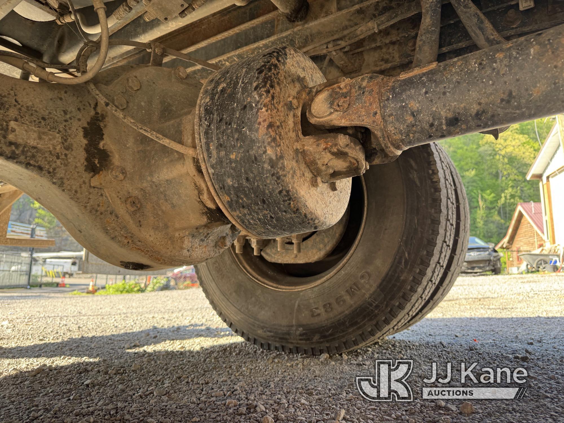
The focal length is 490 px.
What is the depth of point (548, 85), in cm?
109.0
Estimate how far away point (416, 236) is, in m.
1.426
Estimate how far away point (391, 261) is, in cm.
142.7
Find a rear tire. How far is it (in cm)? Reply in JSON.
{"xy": [359, 268], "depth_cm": 145.6}
